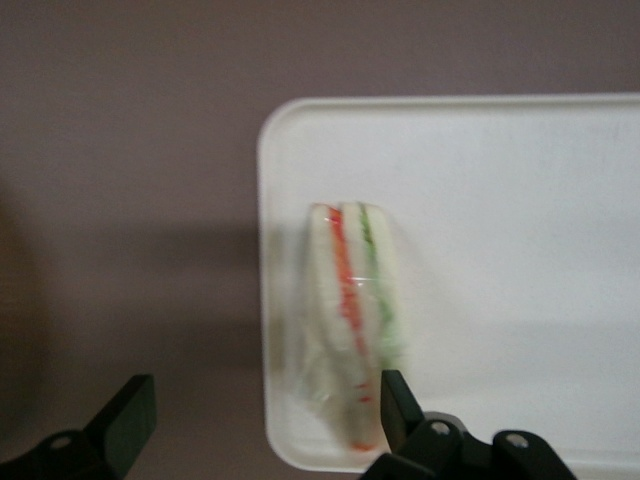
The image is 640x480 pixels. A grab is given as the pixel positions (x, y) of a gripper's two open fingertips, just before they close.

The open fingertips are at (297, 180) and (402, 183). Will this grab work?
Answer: No

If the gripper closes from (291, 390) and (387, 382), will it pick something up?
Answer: Yes

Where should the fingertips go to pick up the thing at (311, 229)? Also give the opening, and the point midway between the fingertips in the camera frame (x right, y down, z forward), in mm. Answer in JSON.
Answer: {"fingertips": [[288, 321], [420, 321]], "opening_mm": 82, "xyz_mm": [19, 47, 240]}

